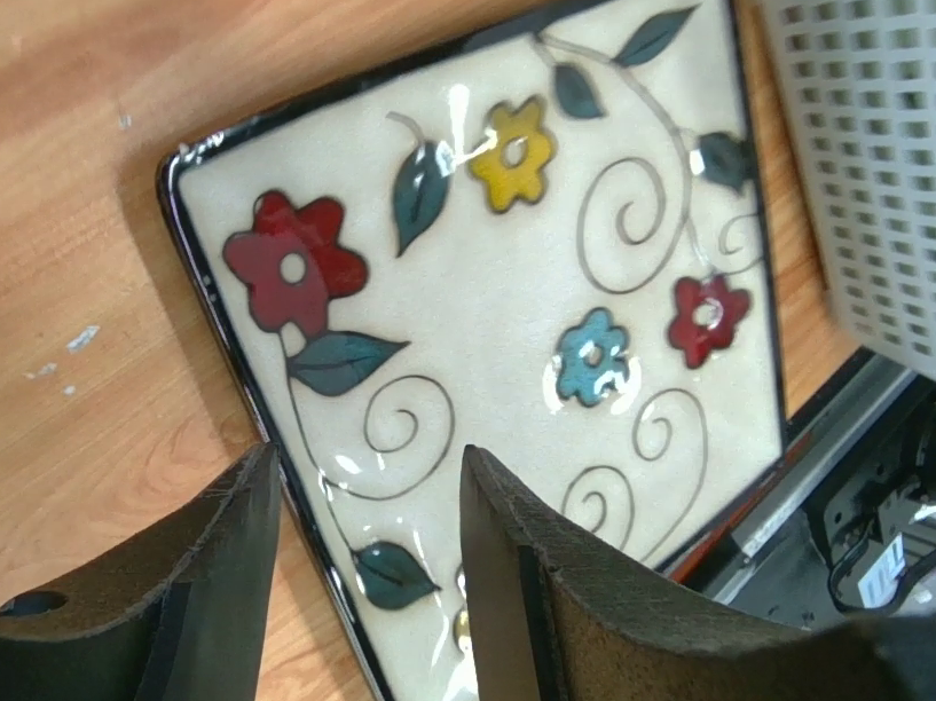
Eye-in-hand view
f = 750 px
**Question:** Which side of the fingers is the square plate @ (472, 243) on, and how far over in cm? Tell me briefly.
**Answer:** Estimate: 3.0 cm to the right.

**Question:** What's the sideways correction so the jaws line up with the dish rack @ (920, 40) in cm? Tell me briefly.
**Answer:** It comes to 16.7 cm to the right.

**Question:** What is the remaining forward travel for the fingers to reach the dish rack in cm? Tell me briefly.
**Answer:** The dish rack is 14.2 cm ahead.

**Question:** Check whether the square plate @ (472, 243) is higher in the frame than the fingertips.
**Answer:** Yes.

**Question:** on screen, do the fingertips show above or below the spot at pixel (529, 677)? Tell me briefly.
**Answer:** The fingertips appear above the spot at pixel (529, 677) in the photo.

